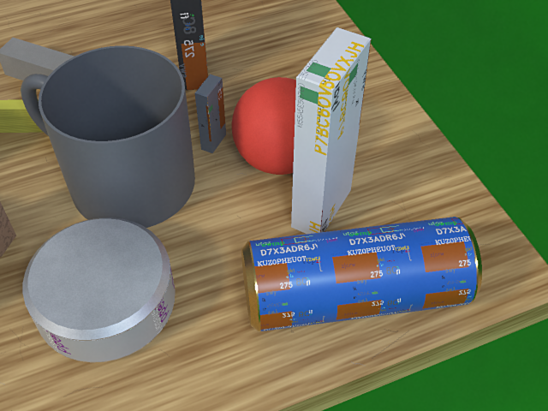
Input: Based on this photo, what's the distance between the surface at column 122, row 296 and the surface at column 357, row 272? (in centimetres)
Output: 13.3
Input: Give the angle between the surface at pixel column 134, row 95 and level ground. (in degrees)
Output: 90
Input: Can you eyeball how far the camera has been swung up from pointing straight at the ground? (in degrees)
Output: 39
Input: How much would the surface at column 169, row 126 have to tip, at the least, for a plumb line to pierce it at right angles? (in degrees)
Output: 89
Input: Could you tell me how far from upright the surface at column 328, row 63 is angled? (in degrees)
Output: 90
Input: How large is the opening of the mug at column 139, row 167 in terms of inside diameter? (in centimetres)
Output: 8.5
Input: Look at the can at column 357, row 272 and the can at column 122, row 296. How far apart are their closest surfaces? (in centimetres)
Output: 4.3
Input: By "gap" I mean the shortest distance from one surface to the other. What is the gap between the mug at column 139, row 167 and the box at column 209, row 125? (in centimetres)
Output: 1.1
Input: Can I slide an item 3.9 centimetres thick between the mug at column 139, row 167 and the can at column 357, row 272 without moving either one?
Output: yep
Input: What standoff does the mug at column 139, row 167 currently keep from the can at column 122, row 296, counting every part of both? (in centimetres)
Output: 1.2
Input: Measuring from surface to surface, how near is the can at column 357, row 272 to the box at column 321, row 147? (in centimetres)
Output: 1.9
